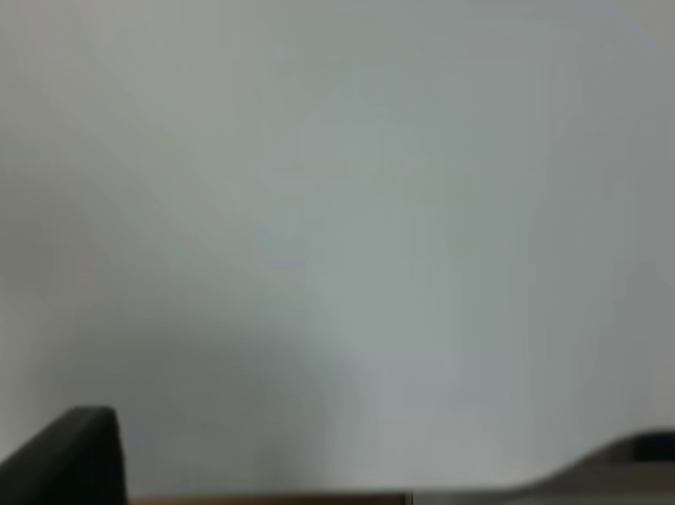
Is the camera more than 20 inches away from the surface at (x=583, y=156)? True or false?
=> False
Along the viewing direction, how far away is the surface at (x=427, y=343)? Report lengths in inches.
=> About 14 inches
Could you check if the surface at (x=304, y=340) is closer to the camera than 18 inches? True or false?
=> True
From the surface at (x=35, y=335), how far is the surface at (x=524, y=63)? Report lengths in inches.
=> About 8 inches
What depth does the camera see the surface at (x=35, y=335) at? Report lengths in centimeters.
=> About 37 centimeters
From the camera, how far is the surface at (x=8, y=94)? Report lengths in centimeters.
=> About 34 centimeters
